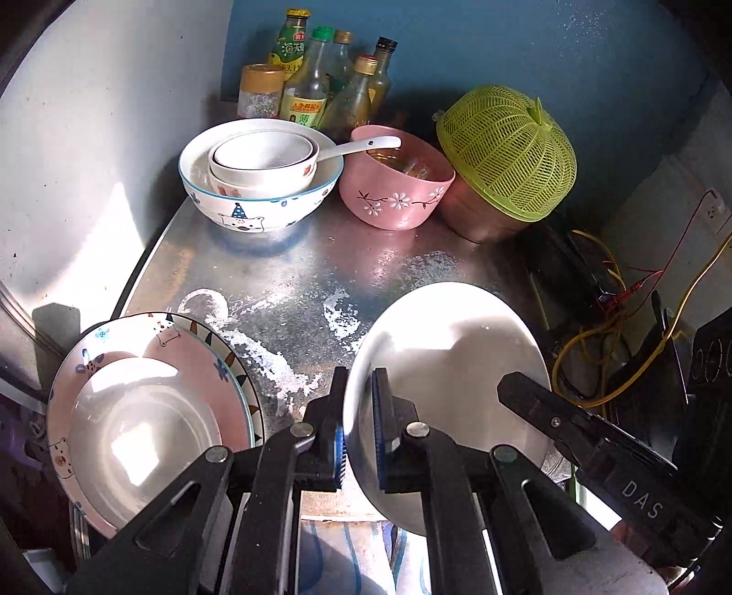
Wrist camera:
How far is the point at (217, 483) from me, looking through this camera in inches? 2.1 inches
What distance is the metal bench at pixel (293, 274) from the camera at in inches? 12.3 inches
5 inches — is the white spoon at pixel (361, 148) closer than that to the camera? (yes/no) no
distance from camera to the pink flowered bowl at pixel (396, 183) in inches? 12.2 inches
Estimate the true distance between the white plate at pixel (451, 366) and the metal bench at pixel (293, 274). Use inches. 8.7 inches
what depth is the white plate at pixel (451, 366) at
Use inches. 5.8 inches
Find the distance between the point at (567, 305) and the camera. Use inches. 16.1 inches
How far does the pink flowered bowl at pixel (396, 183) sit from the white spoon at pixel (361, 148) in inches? 2.4 inches
